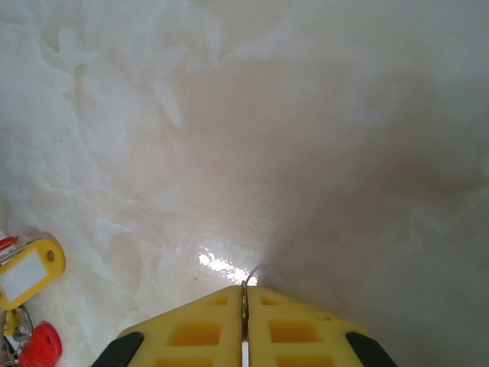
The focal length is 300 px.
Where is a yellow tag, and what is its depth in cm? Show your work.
Pixel: (38, 265)
Edges: (14, 256), (40, 289)
Size in pixels = √((40 − 14)² + (289 − 256)²) = 42 px
Actual size ≈ 2.0 cm
Distance = focal length × actual size ÷ size in pixels = 300 × 2.0 ÷ 42 = 14.3 cm
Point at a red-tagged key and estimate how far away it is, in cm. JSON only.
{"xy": [43, 349], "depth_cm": 16.5}
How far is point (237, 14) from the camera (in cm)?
8.7
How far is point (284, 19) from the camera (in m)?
0.081
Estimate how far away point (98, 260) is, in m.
0.135
